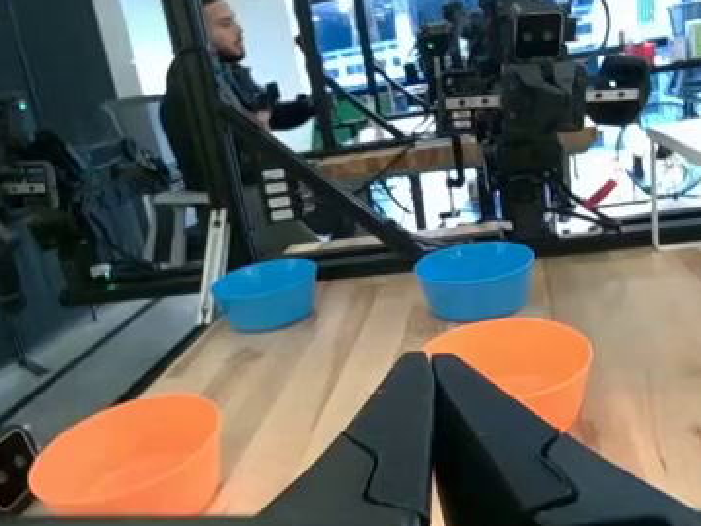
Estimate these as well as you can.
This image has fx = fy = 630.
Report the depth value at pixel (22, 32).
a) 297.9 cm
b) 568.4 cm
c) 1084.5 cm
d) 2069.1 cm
a
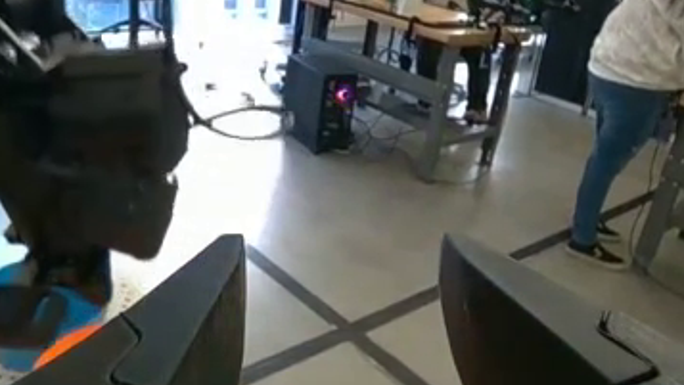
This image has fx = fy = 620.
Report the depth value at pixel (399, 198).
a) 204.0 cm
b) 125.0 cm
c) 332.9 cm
c
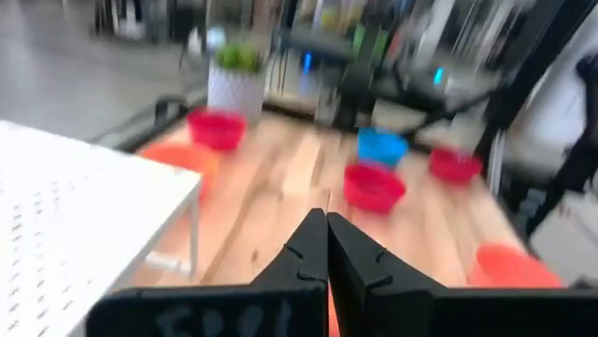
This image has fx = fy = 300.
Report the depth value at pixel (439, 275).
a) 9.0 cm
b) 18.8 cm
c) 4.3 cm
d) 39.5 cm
d
